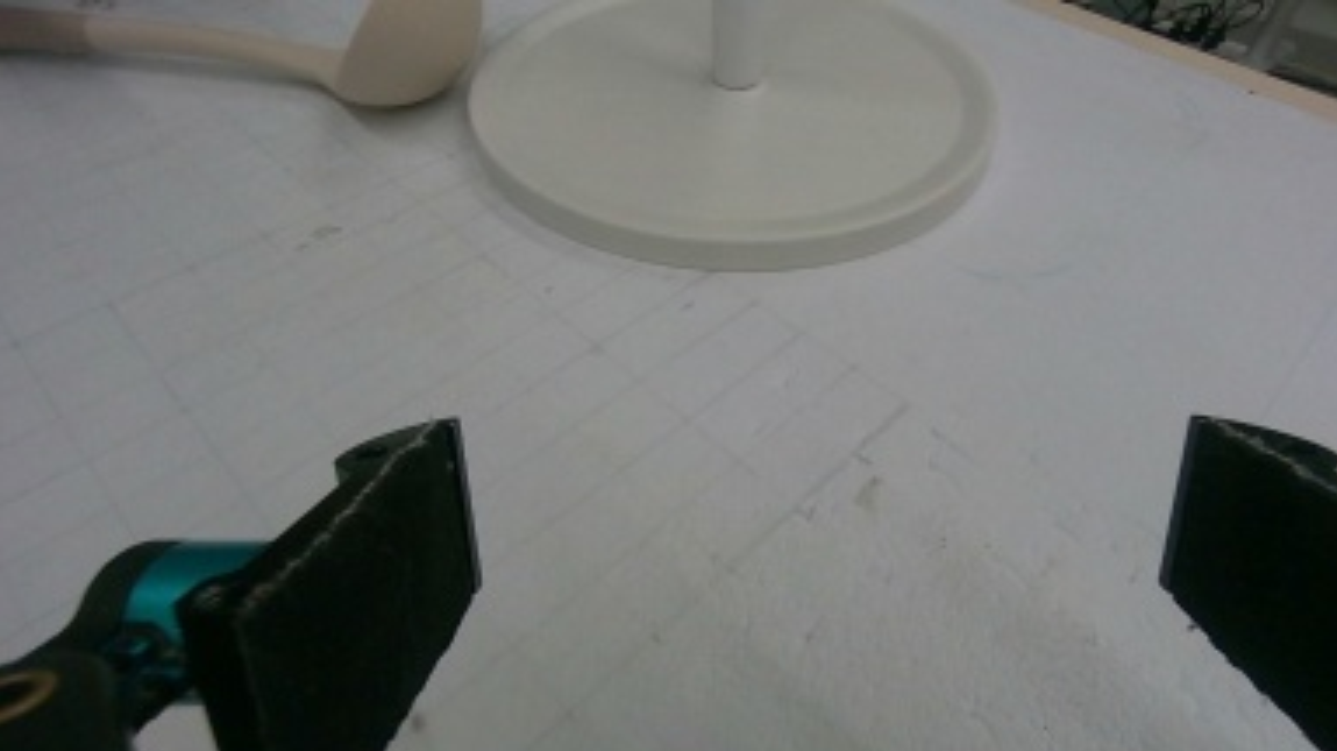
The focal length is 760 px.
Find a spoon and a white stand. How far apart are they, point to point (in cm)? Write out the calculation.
Spoon: pixel (406, 57), depth ≈ 28.1 cm
White stand: pixel (738, 134), depth ≈ 27.5 cm
Offset across the image ≈ 12.8 cm
Depth offset = 28.1 − 27.5 = 0.6 cm
Distance = √(offset across the image² + depth offset²) = √(12.8² + 0.6²) = 12.8 cm
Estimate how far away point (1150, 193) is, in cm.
27.7
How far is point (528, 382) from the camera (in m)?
0.212
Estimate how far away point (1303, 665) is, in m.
0.074
